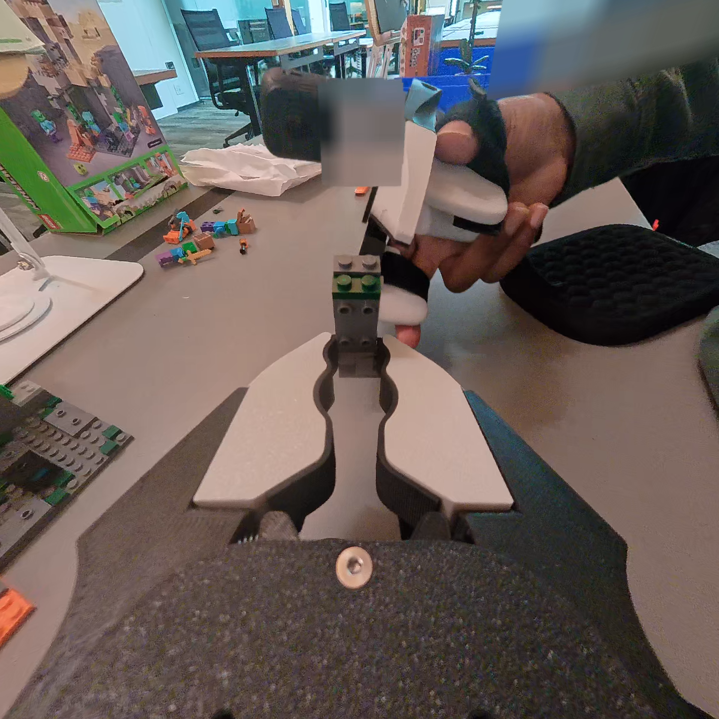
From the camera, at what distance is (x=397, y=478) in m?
0.07

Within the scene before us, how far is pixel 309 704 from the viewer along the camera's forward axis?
0.120 feet

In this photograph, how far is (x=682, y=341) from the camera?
23.0 centimetres

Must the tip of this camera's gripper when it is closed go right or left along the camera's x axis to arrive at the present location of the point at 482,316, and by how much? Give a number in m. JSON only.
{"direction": "right", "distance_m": 0.108}

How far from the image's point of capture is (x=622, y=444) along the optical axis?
7.06 inches

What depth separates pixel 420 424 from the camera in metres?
0.08

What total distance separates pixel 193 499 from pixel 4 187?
3951 mm

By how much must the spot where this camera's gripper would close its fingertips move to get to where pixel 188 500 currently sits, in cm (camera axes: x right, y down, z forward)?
(-3.4, 3.8, -8.2)

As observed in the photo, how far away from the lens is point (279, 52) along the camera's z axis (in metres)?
2.35

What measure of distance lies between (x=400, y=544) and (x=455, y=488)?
0.77 inches

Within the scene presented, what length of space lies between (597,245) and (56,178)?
1.950 feet

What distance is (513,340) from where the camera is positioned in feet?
0.79

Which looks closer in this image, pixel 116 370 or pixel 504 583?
pixel 504 583

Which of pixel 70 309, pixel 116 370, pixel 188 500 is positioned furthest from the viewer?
pixel 70 309

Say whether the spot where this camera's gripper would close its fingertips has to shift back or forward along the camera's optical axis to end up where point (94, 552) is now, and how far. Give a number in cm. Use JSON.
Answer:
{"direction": "back", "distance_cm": 9.0}

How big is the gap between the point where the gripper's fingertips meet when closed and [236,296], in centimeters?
20.3

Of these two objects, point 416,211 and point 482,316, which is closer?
point 416,211

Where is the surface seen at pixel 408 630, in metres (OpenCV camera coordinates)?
(0.007, 0.038, 0.042)

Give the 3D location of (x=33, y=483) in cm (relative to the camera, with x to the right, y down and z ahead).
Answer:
(-18.3, 7.0, 16.9)

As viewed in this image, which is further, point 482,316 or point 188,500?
point 482,316

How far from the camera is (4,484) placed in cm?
17.7

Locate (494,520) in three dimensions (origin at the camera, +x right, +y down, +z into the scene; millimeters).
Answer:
(27, 32, 60)

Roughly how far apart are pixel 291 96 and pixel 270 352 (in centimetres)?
16.7

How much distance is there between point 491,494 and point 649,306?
26.2cm

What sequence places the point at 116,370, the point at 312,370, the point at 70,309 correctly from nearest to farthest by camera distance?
1. the point at 312,370
2. the point at 116,370
3. the point at 70,309

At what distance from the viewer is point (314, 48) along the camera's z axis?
3054 mm

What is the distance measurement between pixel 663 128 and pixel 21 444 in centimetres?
45.8
